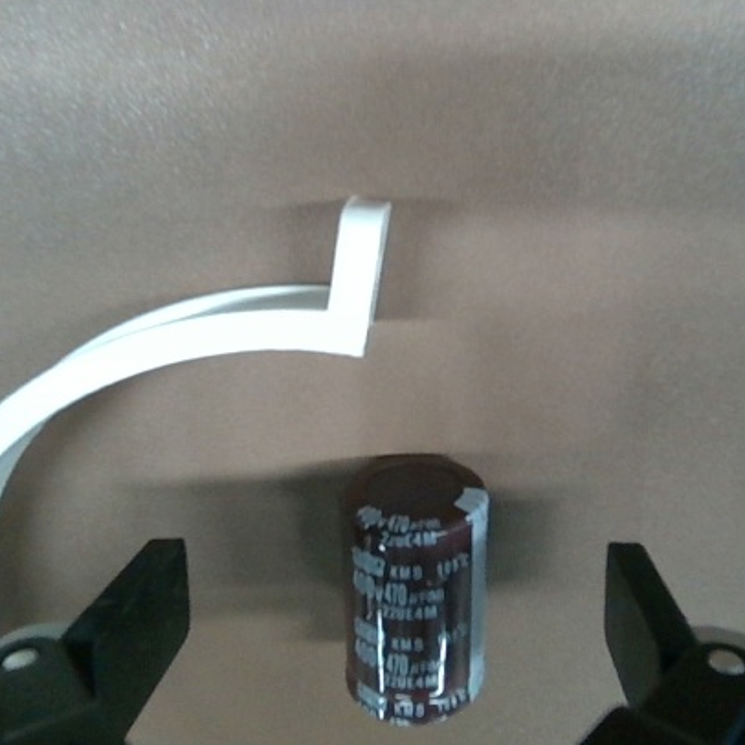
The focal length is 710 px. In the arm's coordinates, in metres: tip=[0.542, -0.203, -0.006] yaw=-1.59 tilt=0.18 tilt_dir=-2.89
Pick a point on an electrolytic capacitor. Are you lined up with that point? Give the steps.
Electrolytic capacitor: pixel (413, 582)
Going straight down, the gripper lands at: (396, 581)
Gap right in the picture ≈ 0.004 m
Gap up in the picture ≈ 0.020 m
Picture right, in the arm's axes = (cos(yaw), sin(yaw)) = (cos(-1.59), sin(-1.59)) = (-0.019, -1.000)
Picture up, in the arm's axes = (-sin(yaw), cos(yaw)) = (1.000, -0.019)
Move = gap right * picture right + gap up * picture up = 0.004 * (-0.019, -1.000) + 0.020 * (1.000, -0.019) = (0.020, -0.004) m
Target = tip + move = (0.542, -0.203) + (0.020, -0.004) = (0.562, -0.207) m
Length of the move = sqrt(0.020^2 + (-0.004)^2) = 0.02040 m
Lined up (within 0.02 m)? 0.02040 >= 0.02, so no
